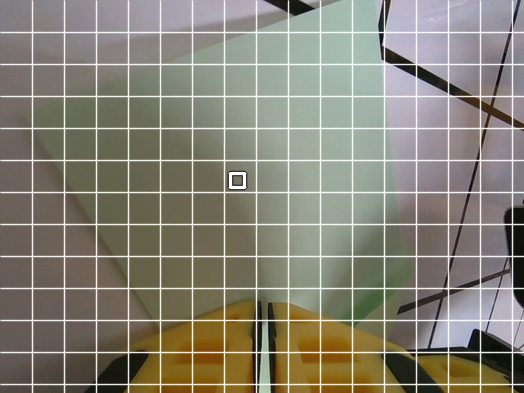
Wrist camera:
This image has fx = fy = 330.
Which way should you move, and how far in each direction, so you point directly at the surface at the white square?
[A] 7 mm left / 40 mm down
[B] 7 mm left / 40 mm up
B
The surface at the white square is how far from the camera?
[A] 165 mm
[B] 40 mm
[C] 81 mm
C
